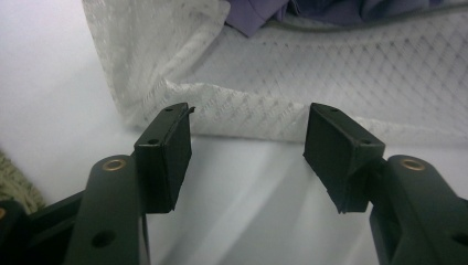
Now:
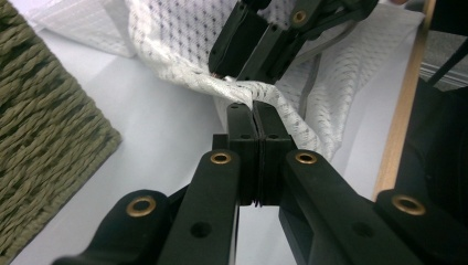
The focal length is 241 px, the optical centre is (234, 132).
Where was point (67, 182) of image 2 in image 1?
out of view
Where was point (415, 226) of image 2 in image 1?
on the gripper
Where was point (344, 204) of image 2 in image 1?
on the gripper
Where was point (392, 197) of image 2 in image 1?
on the gripper
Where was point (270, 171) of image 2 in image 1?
on the gripper
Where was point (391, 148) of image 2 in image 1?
out of view
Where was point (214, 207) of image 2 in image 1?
on the gripper
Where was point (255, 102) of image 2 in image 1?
moved
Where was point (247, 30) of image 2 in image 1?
moved
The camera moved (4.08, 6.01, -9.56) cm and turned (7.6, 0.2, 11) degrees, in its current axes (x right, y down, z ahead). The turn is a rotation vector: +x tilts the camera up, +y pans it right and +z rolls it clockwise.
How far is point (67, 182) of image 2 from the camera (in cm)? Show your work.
Match in image 1: out of view, so can't triangulate
Depth by eye ~ 14.3 cm
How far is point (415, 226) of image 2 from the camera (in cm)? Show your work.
Match in image 1: it moves with the camera, so can't triangulate
Depth by eye ~ 5.1 cm
